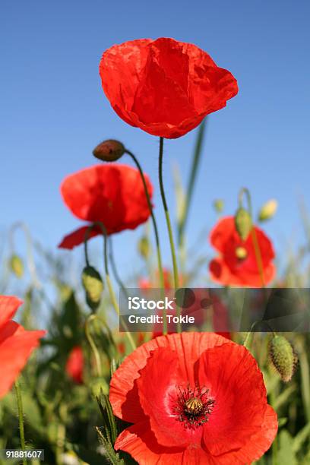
How far does the spot at (186, 360) lie from the point of view of this shot? (in centimeters) Leave out the unit.
33.1
Where along the depth axis is the poppy seed pod near (283, 357), counting from the camera? (in centimeters) Leave out the unit.
34.8
Calculate the distance from the poppy seed pod near (283, 357) to the spot at (210, 90). (in centimeters) Leave out the unit.
12.4
The red poppy flower near (193, 403) — depth? (in centimeters) Leave out the unit.
32.2
What's the depth of the spot at (115, 393) in this frame? (in centimeters) Leave out the unit.
31.5
Distance from camera to the spot at (183, 105): does it exceed 14 centimetres? Reply YES or NO.
YES
What is the distance between the red poppy flower near (193, 403) and the spot at (183, 105), measured point to point? (in centimeters) Leave out the unit.
12.7
Depth reading at the spot at (210, 90)? (in centimeters) Leave out the unit.
33.7
